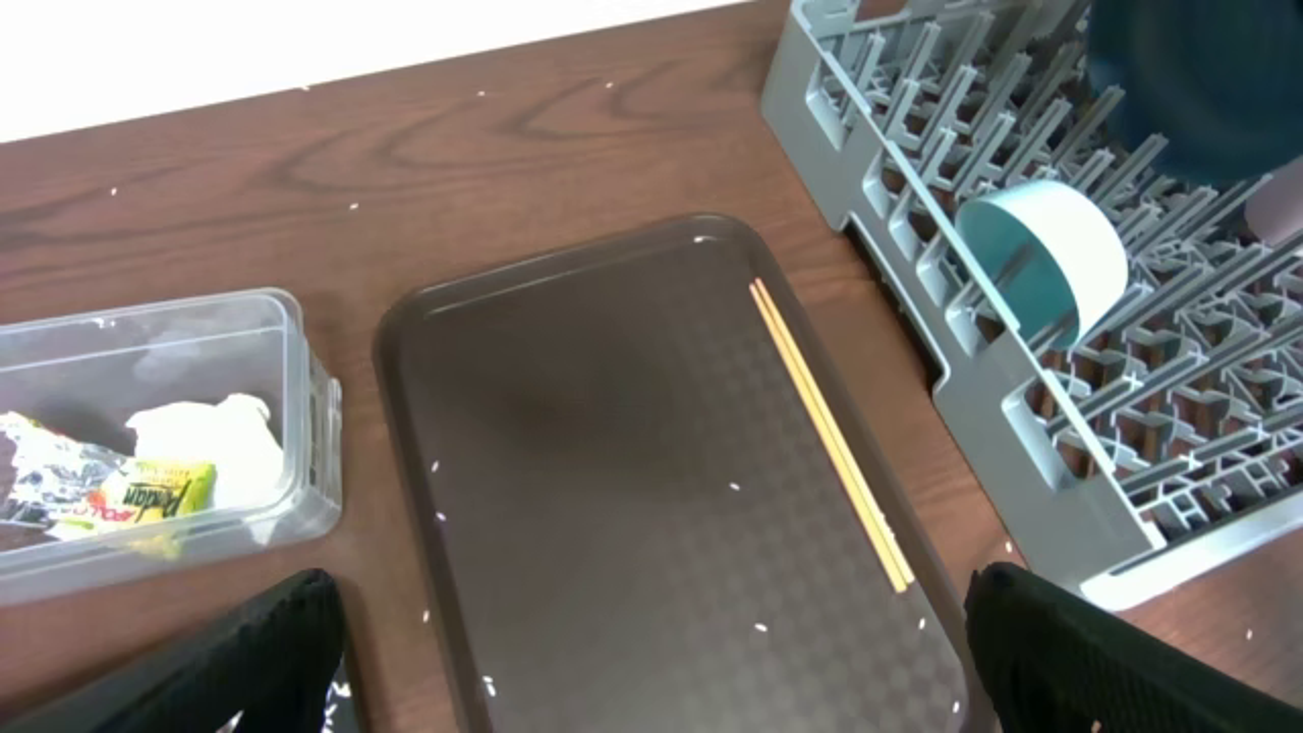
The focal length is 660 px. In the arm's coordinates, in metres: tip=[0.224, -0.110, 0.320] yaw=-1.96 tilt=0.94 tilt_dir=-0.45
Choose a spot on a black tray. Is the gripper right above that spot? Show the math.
Black tray: at (666, 601)
Where the gripper would land: (603, 684)
Error right in the picture ≈ 0.037 m
Error up in the picture ≈ 0.047 m
Picture right, in the arm's axes = (cos(yaw), sin(yaw)) = (cos(-1.96), sin(-1.96)) = (-0.379, -0.925)
Picture up, in the arm's axes = (-sin(yaw), cos(yaw)) = (0.925, -0.379)
Move = error right × picture right + error up × picture up = 0.037 × (-0.379, -0.925) + 0.047 × (0.925, -0.379) = (0.029, -0.052) m
Target = tip + move = (0.224, -0.110) + (0.029, -0.052) = (0.253, -0.162) m
Length of the move = √(0.029² + (-0.052)²) = 0.060 m
Lined up (within 0.02 m)? 0.060 ≥ 0.02, so no
